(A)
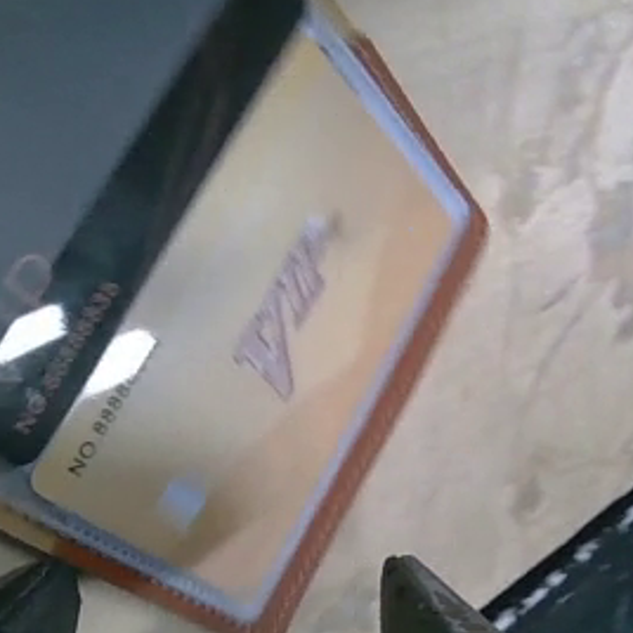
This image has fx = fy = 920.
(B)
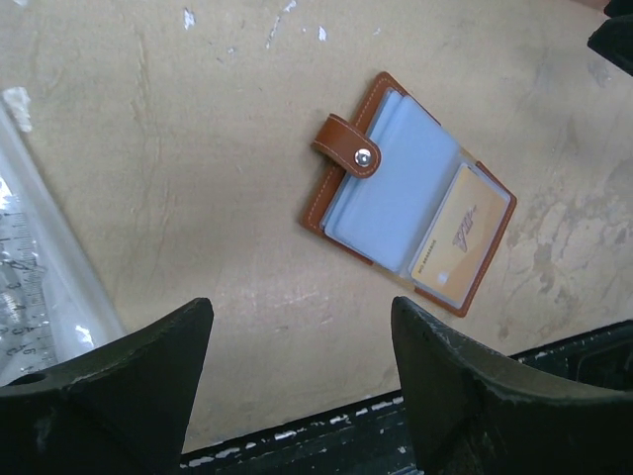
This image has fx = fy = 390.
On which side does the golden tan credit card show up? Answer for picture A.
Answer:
Left
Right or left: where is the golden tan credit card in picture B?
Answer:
Right
